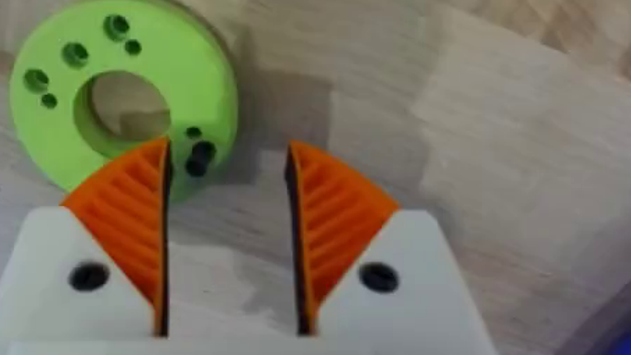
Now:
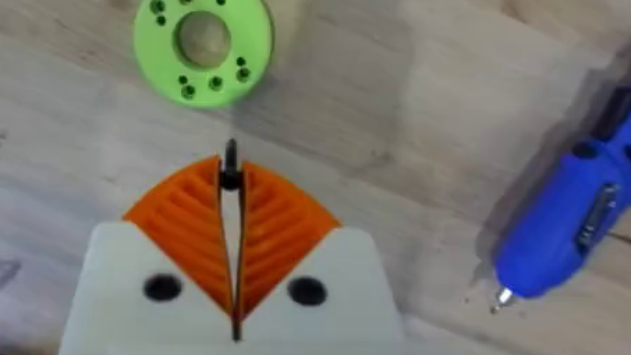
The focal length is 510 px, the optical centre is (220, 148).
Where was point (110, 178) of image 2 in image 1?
hidden
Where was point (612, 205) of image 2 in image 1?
out of view
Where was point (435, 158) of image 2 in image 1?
[493, 275]
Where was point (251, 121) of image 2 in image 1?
[226, 230]
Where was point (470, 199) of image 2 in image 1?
[538, 326]
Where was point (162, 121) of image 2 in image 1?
hidden
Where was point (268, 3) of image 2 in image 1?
[243, 64]
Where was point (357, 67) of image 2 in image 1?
[384, 156]
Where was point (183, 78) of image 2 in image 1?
hidden
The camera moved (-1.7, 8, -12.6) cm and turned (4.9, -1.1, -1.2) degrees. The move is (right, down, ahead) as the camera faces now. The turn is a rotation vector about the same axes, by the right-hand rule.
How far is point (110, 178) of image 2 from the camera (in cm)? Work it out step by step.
Same point in image 1: hidden, so can't triangulate
Depth by eye ≈ 38.9 cm
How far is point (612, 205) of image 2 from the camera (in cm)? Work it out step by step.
Same point in image 1: out of view, so can't triangulate
Depth by eye ≈ 32.7 cm
